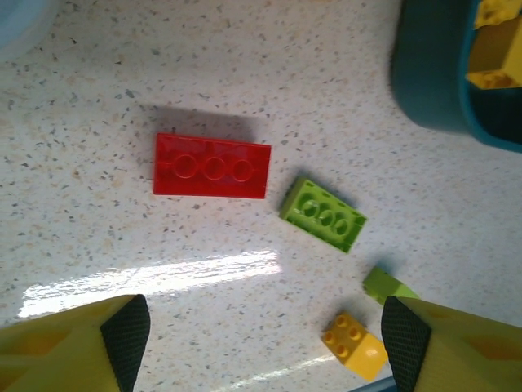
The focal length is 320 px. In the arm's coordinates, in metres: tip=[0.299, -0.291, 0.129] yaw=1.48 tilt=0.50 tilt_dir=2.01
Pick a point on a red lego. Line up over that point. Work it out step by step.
Red lego: at (210, 166)
Where the gripper would land: (186, 213)
Error right in the picture ≈ 0.010 m
Error up in the picture ≈ 0.032 m
Picture right, in the arm's axes = (cos(yaw), sin(yaw)) = (cos(1.48), sin(1.48)) = (0.091, 0.996)
Picture up, in the arm's axes = (-sin(yaw), cos(yaw)) = (-0.996, 0.091)
Move = error right * picture right + error up * picture up = 0.010 * (0.091, 0.996) + 0.032 * (-0.996, 0.091) = (-0.031, 0.013) m
Goal = tip + move = (0.299, -0.291) + (-0.031, 0.013) = (0.268, -0.278) m
Distance to move = sqrt((-0.031)^2 + 0.013^2) = 0.034 m
Lined up before the move (within 0.02 m)? 0.034 >= 0.02, so no
